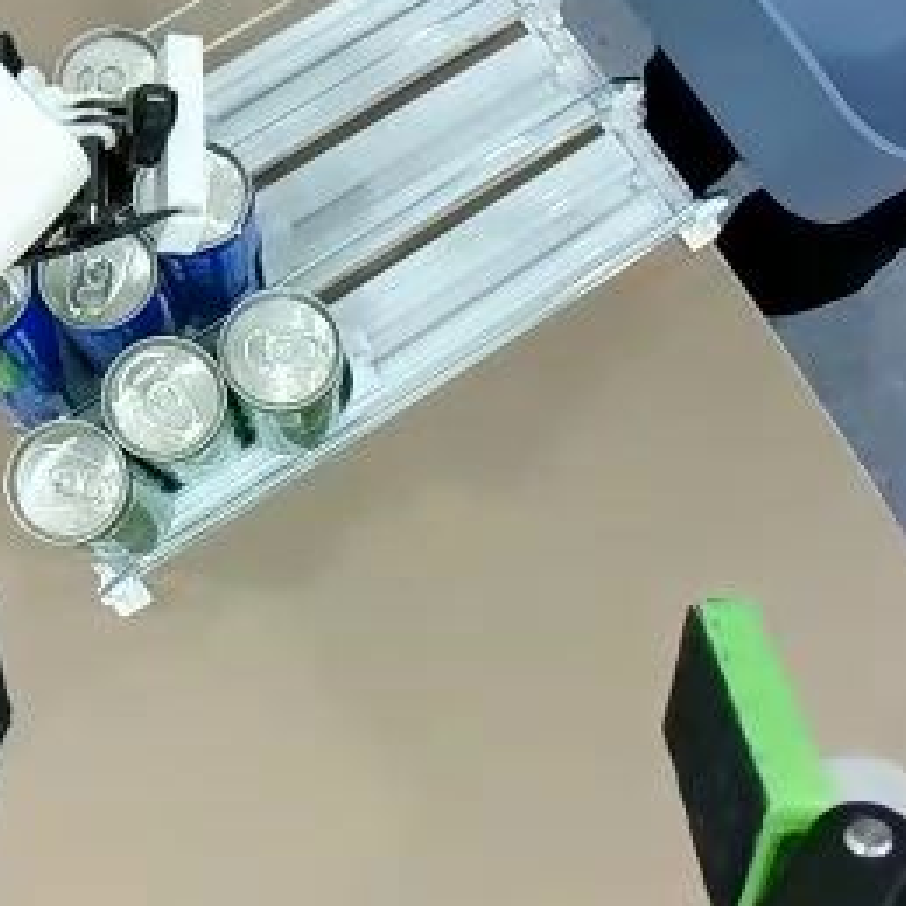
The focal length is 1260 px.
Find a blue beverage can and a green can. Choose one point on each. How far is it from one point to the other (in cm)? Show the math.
Blue beverage can: at (99, 292), depth ≈ 53.2 cm
Green can: at (288, 372), depth ≈ 51.8 cm
Gap across the image ≈ 8.7 cm
Depth gap = 53.2 − 51.8 = 1.4 cm
Total distance = √(gap across the image² + depth gap²) = √(8.7² + 1.4²) = 8.8 cm
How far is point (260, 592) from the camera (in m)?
0.631
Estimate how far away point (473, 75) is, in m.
0.697
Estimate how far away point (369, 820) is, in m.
0.597
